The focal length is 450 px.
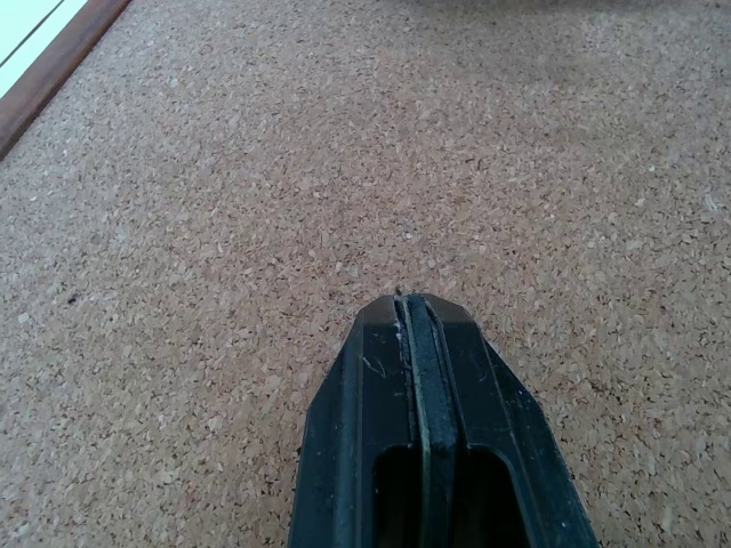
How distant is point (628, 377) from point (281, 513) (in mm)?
76

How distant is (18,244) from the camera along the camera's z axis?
13.2cm

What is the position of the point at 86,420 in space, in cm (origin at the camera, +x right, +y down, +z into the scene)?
(-6.4, 3.3, 10.3)

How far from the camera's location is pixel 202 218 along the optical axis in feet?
0.420

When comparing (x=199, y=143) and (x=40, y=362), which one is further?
(x=199, y=143)

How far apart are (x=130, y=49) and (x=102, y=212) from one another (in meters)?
0.082

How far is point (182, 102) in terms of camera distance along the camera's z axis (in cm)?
15.5

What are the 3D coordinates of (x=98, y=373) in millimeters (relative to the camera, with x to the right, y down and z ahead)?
(-64, 24, 108)

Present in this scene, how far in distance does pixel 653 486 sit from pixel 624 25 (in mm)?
143

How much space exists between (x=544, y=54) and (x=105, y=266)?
0.149m

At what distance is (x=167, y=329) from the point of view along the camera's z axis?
0.367 ft

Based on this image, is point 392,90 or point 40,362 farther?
point 392,90

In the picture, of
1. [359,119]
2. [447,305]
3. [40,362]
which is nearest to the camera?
[447,305]

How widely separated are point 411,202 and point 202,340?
6.4cm

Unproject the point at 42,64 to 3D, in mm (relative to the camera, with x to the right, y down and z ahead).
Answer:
(-124, -81, 171)

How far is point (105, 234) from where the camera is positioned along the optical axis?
0.130 m

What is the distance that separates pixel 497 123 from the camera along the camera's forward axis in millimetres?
133

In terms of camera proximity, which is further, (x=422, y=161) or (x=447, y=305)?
(x=422, y=161)

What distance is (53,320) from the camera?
117mm

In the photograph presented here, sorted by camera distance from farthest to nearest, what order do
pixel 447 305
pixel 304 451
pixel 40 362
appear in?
pixel 40 362
pixel 447 305
pixel 304 451

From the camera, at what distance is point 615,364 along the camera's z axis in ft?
0.312

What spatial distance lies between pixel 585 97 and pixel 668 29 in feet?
0.143

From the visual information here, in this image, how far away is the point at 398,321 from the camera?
0.277 ft
